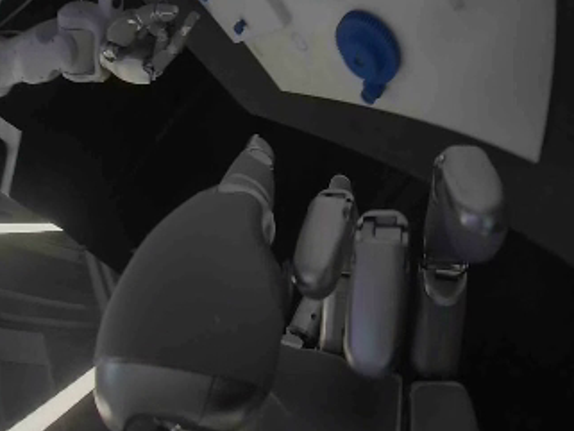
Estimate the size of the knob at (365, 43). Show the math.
Real size ≈ 6.0 cm
Endpoints: (347, 12), (389, 81)
Apparent size = sqrt((389 - 347)^2 + (81 - 12)^2) = 81 px
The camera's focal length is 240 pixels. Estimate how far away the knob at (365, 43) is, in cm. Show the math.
Distance from the camera = focal length * real size / apparent size = 240 * 6.0 / 81 = 17.8 cm
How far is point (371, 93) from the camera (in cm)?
21.8
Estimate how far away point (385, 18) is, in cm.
15.8
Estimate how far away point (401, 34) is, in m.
0.158
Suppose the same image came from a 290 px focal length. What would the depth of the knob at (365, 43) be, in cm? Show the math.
Distance from the camera = focal length * real size / apparent size = 290 * 6.0 / 81 = 21.5 cm
